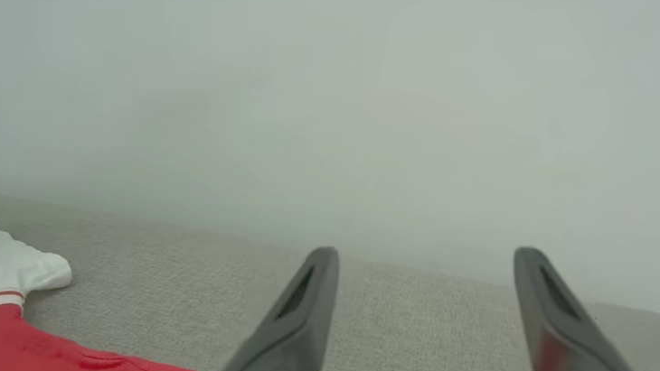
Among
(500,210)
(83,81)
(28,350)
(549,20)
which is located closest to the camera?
(28,350)

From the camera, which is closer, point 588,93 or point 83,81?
point 588,93

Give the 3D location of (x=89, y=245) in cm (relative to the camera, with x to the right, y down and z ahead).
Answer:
(-20.0, 5.2, 41.0)

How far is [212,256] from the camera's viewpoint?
402 millimetres

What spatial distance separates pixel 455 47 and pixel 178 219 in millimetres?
463

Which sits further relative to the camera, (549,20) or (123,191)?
(123,191)

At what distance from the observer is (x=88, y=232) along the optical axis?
0.436 metres

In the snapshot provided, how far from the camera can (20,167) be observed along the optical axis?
0.765m

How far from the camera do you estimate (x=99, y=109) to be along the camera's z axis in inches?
26.58

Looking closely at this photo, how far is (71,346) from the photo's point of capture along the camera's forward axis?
0.284 meters

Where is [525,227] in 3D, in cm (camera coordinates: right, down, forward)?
(24.8, 5.0, 52.7)

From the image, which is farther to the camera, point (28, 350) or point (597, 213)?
point (597, 213)

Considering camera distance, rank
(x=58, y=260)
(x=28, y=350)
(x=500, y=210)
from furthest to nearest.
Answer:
(x=500, y=210)
(x=58, y=260)
(x=28, y=350)

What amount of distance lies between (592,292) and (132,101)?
66.3 centimetres

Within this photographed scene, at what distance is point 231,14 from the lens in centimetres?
56.5

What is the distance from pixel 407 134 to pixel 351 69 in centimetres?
9.9

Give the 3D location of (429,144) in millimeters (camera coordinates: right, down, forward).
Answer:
(122, -51, 536)

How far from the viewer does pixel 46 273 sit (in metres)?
0.348

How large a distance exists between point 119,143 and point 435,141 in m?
0.440

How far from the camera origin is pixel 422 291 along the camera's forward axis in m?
0.364

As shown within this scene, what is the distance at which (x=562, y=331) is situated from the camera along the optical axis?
70mm

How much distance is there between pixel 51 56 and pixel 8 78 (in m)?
0.091

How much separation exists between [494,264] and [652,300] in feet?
0.710
